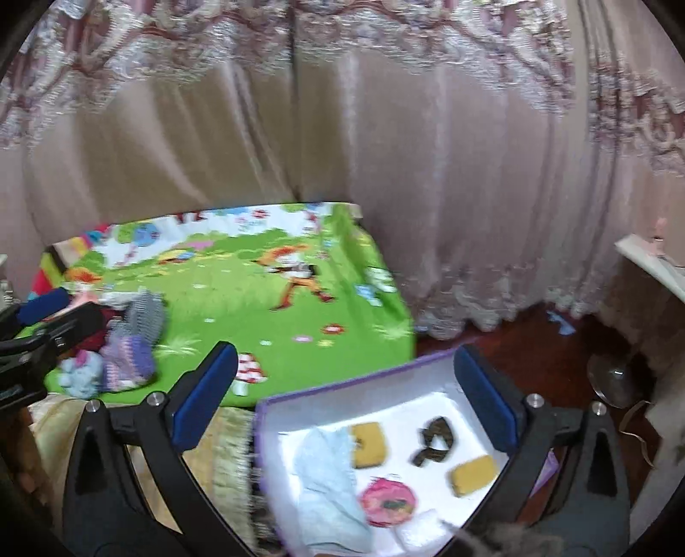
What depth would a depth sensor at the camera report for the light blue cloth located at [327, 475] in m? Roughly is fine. In camera coordinates, the light blue cloth located at [327, 475] has a depth of 0.27 m.
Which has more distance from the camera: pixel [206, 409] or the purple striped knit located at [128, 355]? Of the purple striped knit located at [128, 355] and pixel [206, 409], the one farther from the camera is the purple striped knit located at [128, 355].
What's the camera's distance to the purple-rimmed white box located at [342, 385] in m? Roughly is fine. Seen from the camera, the purple-rimmed white box located at [342, 385] lies at a depth of 0.31 m.
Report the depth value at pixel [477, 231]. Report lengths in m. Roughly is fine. Relative to the camera, pixel [477, 231] sits at a depth of 0.82 m.
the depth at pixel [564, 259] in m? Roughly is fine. The z-distance from the camera to pixel [564, 259] is 1.15 m.
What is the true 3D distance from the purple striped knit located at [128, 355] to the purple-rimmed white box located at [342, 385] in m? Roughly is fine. A string stretched from the purple striped knit located at [128, 355] to the purple-rimmed white box located at [342, 385] would measure 0.30 m.
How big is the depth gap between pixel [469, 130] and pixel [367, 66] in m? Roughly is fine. Taking pixel [367, 66] as the reference, pixel [469, 130] is farther away by 0.10 m.
